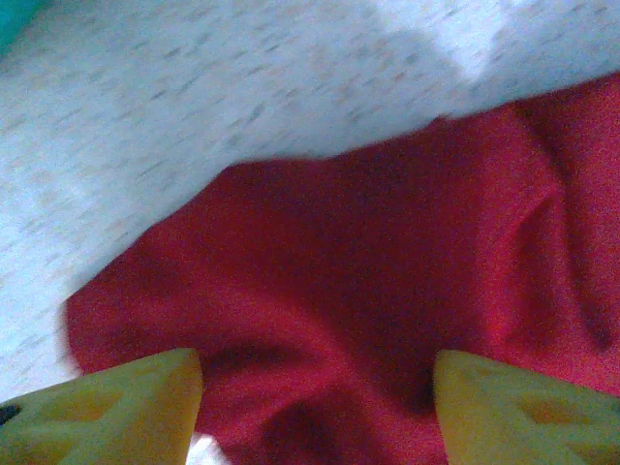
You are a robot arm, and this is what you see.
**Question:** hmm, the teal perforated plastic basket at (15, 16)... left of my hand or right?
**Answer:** Left.

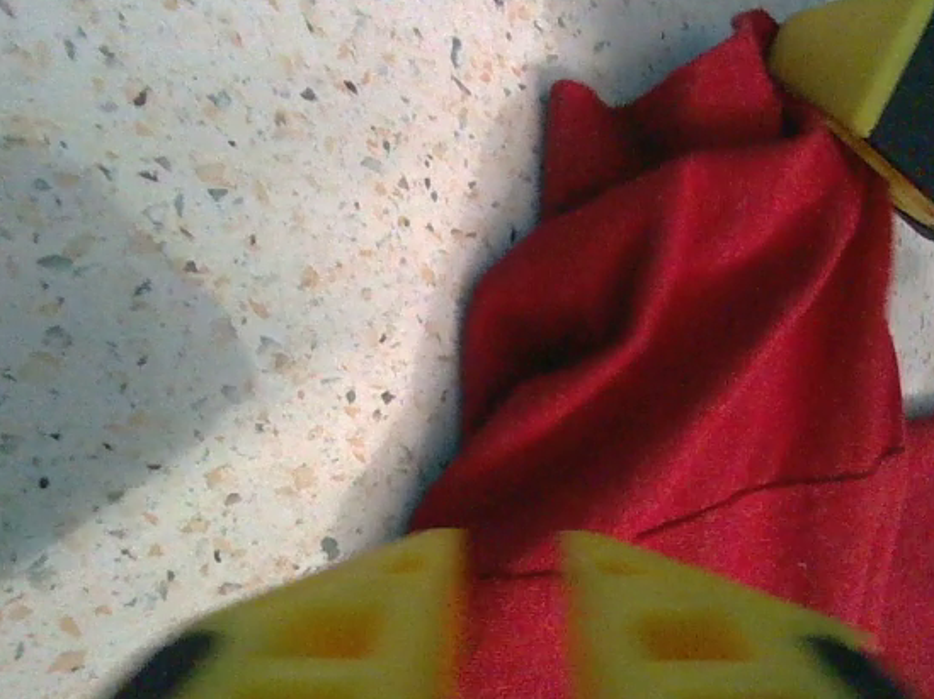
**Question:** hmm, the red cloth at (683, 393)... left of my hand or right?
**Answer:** Right.

